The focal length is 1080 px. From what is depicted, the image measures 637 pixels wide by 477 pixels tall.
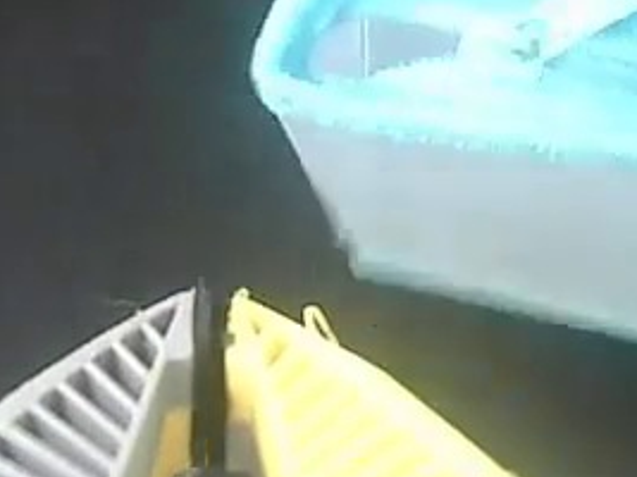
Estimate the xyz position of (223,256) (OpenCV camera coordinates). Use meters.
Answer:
(-0.033, 0.006, 0.372)

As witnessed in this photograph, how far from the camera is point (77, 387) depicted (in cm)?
11.6

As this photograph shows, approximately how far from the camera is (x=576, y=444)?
1.108 ft

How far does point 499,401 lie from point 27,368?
0.15 metres

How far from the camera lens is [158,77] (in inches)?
15.68

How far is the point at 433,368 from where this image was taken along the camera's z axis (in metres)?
0.35

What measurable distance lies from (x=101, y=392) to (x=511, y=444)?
244 millimetres

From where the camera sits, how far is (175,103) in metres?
0.39

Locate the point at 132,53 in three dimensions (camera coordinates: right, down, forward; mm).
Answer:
(-70, -69, 403)

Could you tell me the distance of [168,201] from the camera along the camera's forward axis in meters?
0.38

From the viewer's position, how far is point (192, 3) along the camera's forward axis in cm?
40.7

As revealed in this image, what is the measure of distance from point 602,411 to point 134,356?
0.24 metres

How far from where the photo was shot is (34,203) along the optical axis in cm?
38.7

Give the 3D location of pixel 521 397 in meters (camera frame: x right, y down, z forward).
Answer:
(0.063, 0.049, 0.344)

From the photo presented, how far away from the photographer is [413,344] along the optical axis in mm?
354
